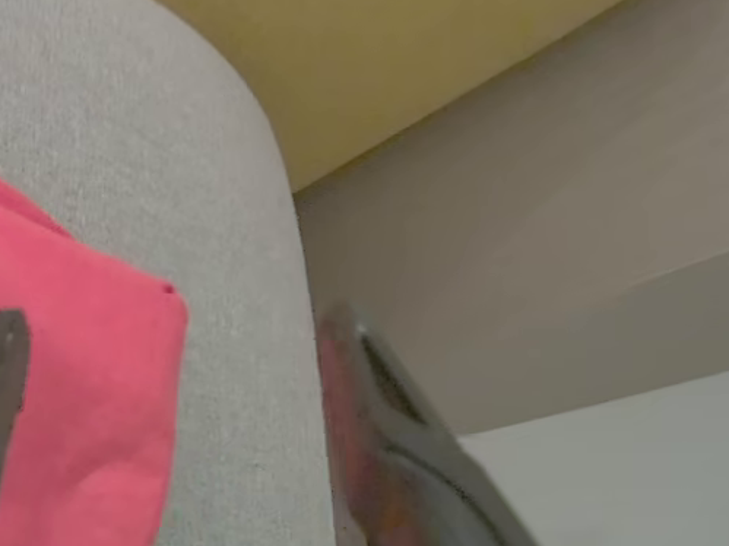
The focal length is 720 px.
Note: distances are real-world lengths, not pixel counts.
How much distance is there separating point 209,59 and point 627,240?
0.318 metres

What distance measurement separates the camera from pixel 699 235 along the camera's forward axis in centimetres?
54.0

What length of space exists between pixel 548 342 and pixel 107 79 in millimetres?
417

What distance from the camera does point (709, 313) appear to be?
60.0 centimetres

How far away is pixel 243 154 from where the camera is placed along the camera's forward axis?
40.7 cm

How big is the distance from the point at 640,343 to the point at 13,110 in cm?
51.9

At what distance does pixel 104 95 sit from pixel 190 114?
6.5 centimetres

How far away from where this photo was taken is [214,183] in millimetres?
362

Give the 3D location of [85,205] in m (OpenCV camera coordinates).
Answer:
(-0.108, -0.027, 0.268)

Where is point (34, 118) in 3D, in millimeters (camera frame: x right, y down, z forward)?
(-129, -62, 265)

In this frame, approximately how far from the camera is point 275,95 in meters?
0.554

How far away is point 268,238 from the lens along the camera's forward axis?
0.387 m

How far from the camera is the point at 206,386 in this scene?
28.8cm

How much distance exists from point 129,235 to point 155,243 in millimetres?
15

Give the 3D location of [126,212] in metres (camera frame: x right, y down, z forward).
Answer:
(-0.098, -0.026, 0.288)

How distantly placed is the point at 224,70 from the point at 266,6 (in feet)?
0.215

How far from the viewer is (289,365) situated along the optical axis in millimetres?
350

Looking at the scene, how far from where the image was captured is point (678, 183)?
1.820 ft
